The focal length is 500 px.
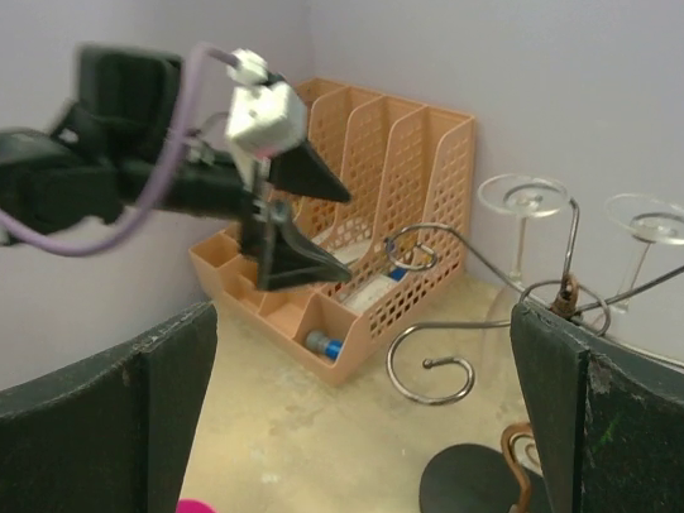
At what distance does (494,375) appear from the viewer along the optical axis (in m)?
0.666

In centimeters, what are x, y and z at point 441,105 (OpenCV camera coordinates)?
(14.7, -22.2, 72.5)

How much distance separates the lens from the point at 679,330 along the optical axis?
2.026 ft

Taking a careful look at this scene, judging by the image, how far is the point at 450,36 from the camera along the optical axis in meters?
0.662

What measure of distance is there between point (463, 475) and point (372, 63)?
0.602 metres

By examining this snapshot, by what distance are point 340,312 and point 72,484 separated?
1.992 ft

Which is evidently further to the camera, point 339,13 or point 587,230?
point 339,13

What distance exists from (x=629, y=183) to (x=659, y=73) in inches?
5.11

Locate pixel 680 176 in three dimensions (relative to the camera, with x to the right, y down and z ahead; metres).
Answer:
(0.380, -0.090, 0.533)

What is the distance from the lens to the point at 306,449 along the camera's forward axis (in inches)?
24.07

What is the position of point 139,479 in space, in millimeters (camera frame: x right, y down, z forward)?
(-41, 45, 101)

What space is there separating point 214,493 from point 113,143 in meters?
0.419

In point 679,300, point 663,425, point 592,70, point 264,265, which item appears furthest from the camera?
point 679,300

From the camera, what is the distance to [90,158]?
1.169ft

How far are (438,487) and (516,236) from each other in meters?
0.384

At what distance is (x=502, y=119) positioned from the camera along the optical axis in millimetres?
664

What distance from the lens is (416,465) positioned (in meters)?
0.578

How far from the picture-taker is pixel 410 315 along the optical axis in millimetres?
761

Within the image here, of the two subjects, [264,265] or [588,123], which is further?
[588,123]

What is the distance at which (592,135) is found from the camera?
0.587 m

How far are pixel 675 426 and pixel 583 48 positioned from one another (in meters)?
0.593

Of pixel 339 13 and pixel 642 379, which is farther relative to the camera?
pixel 339 13

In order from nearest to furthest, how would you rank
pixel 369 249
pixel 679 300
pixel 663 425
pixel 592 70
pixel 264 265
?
pixel 663 425, pixel 264 265, pixel 592 70, pixel 679 300, pixel 369 249
